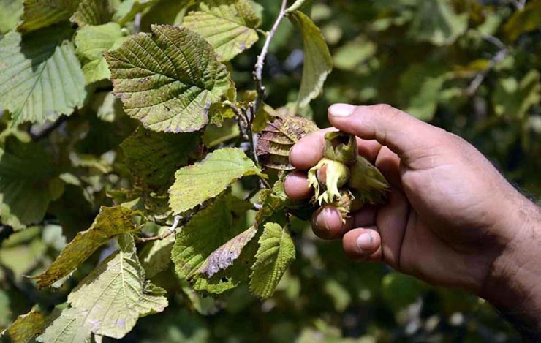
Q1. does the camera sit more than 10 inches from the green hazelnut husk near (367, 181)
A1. Yep.

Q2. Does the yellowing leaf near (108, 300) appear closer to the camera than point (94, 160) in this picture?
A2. Yep.

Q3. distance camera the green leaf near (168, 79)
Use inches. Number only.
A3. 24.4

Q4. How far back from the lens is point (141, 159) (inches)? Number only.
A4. 25.4

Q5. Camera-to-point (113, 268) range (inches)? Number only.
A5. 24.0

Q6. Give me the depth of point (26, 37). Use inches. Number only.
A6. 27.0

